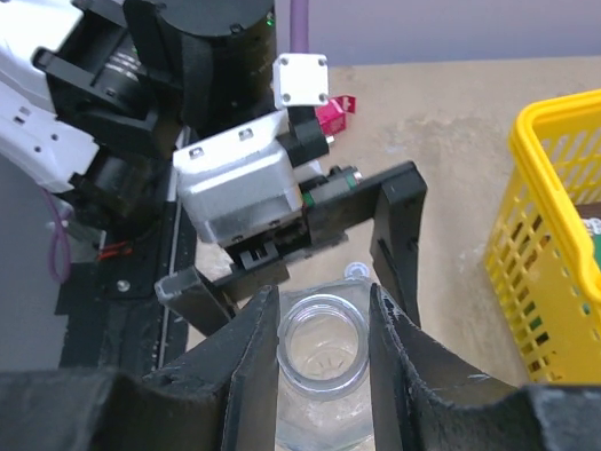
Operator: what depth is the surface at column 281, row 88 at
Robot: I'd say 16.9 cm.
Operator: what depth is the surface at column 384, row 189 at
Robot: I'd say 21.5 cm.
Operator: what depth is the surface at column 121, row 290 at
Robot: I'd say 54.1 cm.
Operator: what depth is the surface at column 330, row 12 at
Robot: I'd say 62.5 cm.
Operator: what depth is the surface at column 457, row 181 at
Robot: I'd say 57.9 cm.
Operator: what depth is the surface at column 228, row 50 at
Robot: I'd say 21.5 cm.
